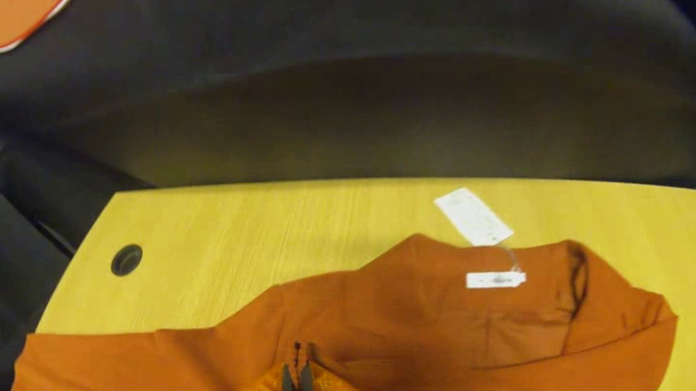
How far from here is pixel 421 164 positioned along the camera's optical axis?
1.169 ft

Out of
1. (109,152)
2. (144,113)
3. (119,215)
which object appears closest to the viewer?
(144,113)

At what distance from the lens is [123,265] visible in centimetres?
33.1

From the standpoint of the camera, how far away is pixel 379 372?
0.683 ft

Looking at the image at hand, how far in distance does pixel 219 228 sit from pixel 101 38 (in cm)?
29.0

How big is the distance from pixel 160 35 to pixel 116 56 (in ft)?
0.192

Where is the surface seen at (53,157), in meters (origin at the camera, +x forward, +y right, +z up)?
(0.329, -0.451, 0.088)

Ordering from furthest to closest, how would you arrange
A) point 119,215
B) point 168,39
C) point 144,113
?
point 119,215 > point 144,113 > point 168,39

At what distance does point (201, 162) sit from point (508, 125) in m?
0.359

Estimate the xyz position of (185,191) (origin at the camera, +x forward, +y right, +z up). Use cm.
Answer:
(42.3, -23.8, 1.2)

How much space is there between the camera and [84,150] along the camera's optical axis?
12.74 inches

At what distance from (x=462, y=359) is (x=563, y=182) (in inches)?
11.68

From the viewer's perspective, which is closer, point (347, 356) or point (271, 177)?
point (347, 356)

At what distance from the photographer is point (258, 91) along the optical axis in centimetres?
27.2

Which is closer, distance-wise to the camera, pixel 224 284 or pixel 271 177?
pixel 224 284

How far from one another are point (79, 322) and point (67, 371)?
8.4cm

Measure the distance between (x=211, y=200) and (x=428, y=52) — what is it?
0.335 metres

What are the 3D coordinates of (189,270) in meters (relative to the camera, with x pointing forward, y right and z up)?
(0.317, -0.180, -0.095)

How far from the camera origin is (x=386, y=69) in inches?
9.95

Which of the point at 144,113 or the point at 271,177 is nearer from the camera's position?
the point at 144,113

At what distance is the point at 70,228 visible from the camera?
494 mm

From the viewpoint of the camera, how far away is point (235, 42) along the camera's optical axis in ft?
0.744

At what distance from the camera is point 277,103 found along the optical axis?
28.5 cm
